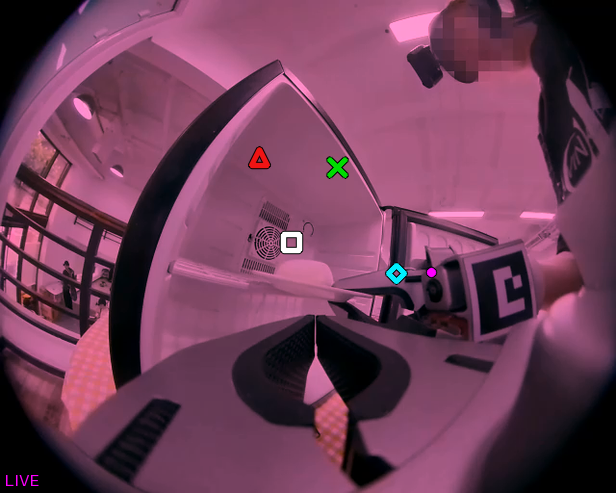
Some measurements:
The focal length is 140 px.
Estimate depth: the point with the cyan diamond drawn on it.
15 cm
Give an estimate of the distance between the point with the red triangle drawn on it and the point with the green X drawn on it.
15 cm
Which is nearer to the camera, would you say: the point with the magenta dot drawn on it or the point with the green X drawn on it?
the point with the magenta dot drawn on it
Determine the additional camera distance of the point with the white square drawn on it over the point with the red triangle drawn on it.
15 cm
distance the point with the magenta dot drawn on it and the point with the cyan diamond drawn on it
6 cm
